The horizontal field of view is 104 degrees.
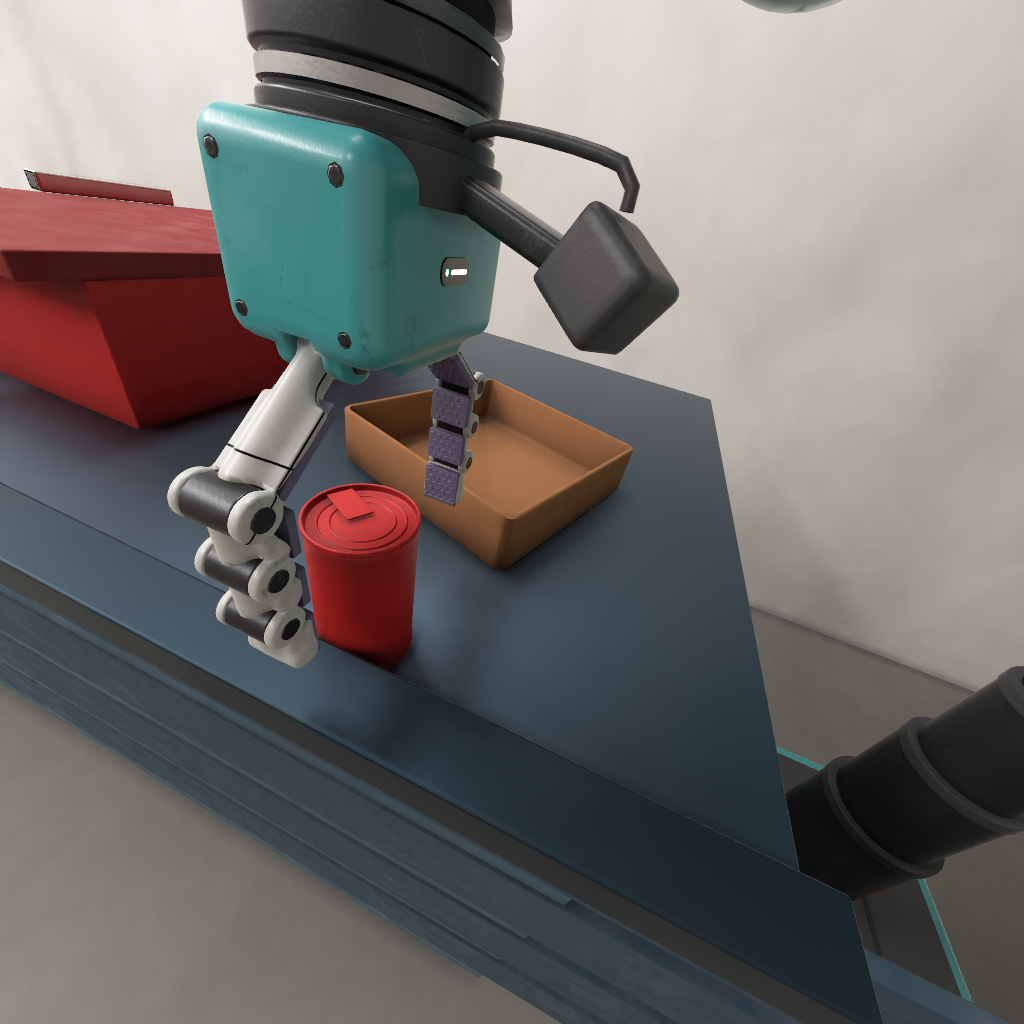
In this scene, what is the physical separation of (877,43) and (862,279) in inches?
19.09

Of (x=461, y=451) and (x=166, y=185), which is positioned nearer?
(x=461, y=451)

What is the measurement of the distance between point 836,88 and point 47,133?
9.891ft

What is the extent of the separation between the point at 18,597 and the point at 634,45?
1.702 m

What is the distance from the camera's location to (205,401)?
17.25 inches

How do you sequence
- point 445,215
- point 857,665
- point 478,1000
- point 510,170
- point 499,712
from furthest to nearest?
point 857,665, point 510,170, point 478,1000, point 499,712, point 445,215

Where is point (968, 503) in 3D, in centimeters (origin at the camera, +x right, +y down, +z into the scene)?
(146.0, -2.7, 128.0)

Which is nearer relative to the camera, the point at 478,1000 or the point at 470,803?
the point at 470,803

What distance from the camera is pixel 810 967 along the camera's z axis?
151 millimetres

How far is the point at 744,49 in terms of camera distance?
38.46 inches

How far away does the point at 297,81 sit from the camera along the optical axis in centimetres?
9.0

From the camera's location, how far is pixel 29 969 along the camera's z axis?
660 mm

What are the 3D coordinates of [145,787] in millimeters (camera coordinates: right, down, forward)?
(-798, 600, 871)

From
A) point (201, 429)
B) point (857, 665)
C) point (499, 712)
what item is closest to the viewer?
point (499, 712)

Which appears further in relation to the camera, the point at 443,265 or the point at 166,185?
the point at 166,185

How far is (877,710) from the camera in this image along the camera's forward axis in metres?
1.419

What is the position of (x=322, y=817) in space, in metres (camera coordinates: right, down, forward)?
(-0.252, 0.406, 0.532)

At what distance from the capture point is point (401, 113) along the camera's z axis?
92mm

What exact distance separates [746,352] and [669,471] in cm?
101.8

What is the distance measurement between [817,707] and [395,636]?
1.714 metres

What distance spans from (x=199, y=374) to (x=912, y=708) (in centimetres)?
223.7

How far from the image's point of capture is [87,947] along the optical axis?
0.689 metres

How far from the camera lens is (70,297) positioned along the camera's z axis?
1.079 ft
